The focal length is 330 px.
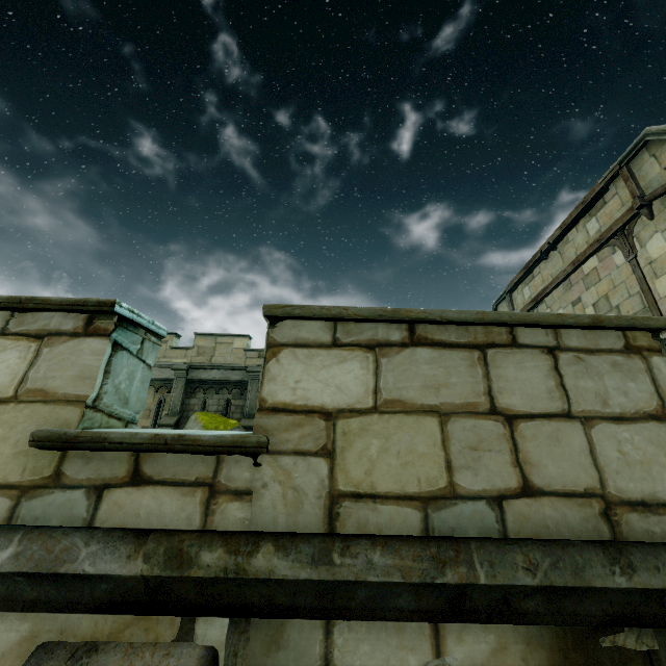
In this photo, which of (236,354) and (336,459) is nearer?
(336,459)

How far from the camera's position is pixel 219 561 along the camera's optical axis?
1409 millimetres

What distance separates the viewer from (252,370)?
14273 mm

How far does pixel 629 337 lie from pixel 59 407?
11.1 ft

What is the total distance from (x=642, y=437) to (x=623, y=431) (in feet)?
0.32

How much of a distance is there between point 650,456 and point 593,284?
13.2 metres

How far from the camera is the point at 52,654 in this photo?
1.35 m

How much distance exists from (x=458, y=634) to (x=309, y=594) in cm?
67

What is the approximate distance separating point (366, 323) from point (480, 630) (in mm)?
1553

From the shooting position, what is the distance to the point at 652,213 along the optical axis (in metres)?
9.95

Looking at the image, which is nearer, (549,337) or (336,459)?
(336,459)

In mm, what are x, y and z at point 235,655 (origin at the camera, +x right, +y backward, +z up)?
(-408, -1397, -1352)

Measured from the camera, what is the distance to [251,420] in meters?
13.5

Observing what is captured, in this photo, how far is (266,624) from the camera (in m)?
1.44

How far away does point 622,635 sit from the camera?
1.45 m

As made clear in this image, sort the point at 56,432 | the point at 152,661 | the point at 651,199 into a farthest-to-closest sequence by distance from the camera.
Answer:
the point at 651,199 > the point at 56,432 > the point at 152,661

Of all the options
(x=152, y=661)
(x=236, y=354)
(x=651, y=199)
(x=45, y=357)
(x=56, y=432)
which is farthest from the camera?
(x=236, y=354)

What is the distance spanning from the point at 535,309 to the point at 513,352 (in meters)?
16.0

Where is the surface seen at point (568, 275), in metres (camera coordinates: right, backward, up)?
(9.41, -13.30, 2.31)

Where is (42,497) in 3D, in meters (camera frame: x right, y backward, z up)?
(-1.42, -1.62, -0.80)

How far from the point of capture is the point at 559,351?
2.04 metres

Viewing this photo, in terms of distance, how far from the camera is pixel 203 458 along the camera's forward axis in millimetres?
1727

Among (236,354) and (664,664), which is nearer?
(664,664)
